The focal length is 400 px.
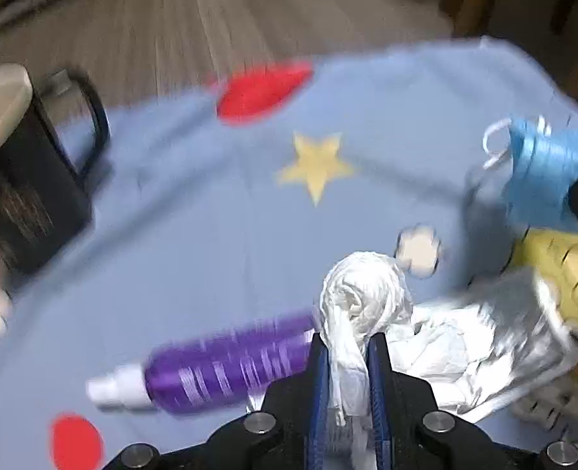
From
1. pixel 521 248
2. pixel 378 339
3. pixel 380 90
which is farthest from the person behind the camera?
pixel 380 90

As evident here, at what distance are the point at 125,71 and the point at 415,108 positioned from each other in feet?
2.356

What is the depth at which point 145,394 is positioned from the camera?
178 mm

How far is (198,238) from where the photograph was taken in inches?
9.61

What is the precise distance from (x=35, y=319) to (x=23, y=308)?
15 mm

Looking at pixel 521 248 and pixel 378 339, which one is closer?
pixel 378 339

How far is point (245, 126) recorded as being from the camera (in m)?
0.287

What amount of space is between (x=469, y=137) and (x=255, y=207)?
0.169m

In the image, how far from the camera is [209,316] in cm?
21.8

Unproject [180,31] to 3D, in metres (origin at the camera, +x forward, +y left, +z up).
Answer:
(0.844, 0.274, 0.483)

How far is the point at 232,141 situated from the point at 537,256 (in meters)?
0.225

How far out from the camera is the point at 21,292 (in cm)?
22.7

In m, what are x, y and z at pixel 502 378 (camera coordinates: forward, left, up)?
(0.183, -0.114, -0.078)

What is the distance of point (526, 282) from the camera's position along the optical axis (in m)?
0.209

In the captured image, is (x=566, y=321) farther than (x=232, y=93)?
No

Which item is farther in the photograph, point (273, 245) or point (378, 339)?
point (273, 245)

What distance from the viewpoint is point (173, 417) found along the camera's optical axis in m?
0.186

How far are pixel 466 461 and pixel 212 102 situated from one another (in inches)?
11.37

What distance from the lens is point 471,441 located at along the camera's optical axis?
0.065 meters

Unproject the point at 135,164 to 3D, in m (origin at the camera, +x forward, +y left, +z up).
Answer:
(0.273, 0.113, 0.051)

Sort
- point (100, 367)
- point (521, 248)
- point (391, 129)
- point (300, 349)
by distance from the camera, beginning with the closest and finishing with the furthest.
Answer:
point (300, 349), point (100, 367), point (521, 248), point (391, 129)

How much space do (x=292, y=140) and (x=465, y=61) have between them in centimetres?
19.3

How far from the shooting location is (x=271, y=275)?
230 mm
